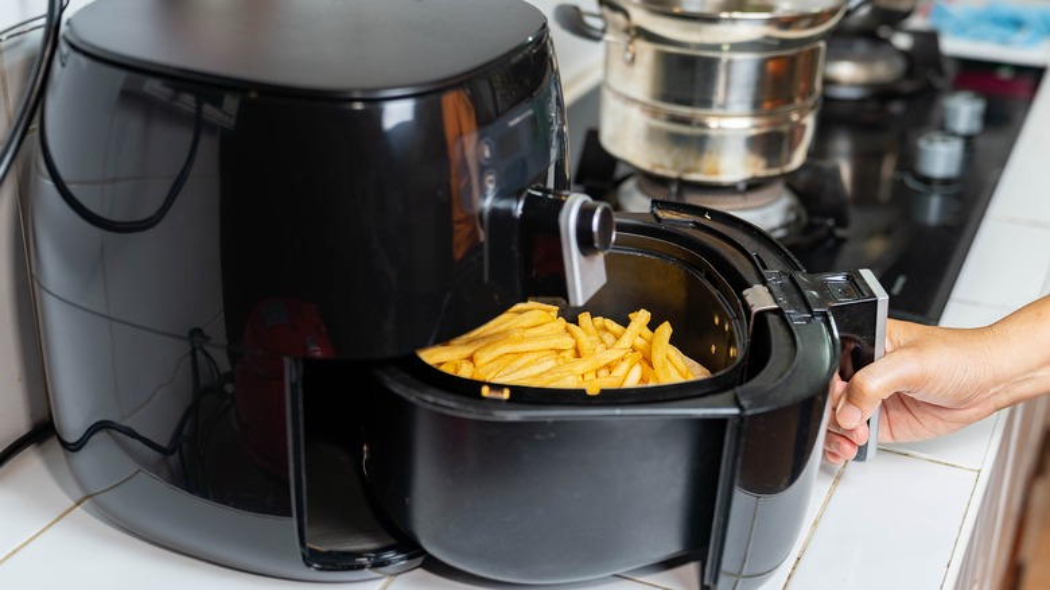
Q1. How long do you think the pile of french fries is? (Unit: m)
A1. 0.16

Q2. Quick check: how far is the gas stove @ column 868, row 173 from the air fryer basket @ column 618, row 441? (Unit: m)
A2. 0.73

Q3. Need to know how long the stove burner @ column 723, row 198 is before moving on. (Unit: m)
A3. 0.14

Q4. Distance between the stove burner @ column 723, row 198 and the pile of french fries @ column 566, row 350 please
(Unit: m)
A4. 0.41

